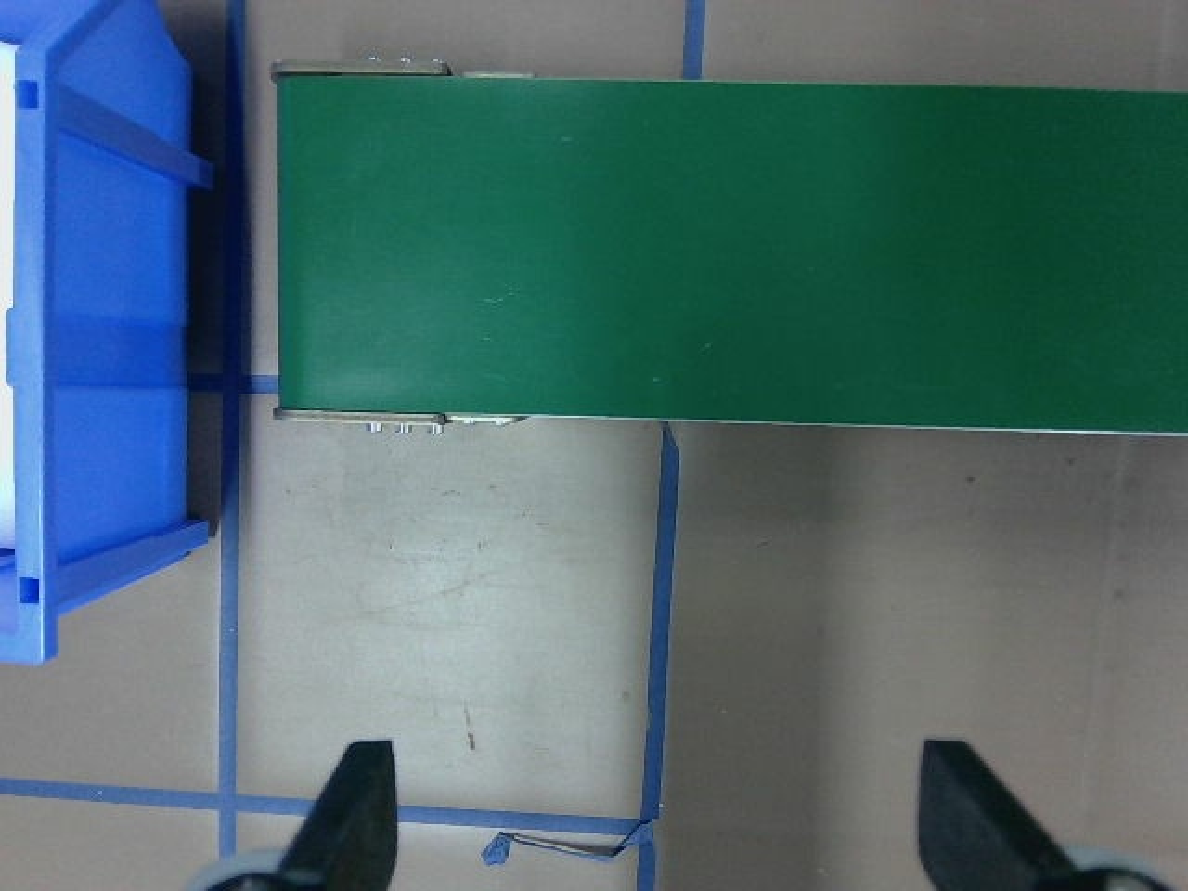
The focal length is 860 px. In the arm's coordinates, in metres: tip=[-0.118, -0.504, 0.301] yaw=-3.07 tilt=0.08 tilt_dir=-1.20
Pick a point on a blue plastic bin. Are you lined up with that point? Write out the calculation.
Blue plastic bin: pixel (104, 166)
Spot straight below the gripper: (640, 531)
Error right in the image ≈ -0.228 m
Error up in the image ≈ 0.177 m
Image right, in the arm's axes = (cos(yaw), sin(yaw)) = (cos(-3.07), sin(-3.07)) = (-0.997, -0.072)
Image up, in the arm's axes = (-sin(yaw), cos(yaw)) = (0.072, -0.997)
Move = error right × image right + error up × image up = -0.228 × (-0.997, -0.072) + 0.177 × (0.072, -0.997) = (0.240, -0.160) m
Target = tip + move = (-0.118, -0.504) + (0.240, -0.160) = (0.122, -0.664) m
Length of the move = √(0.240² + (-0.160)²) = 0.288 m
Lined up (within 0.02 m)? 0.288 ≥ 0.02, so no
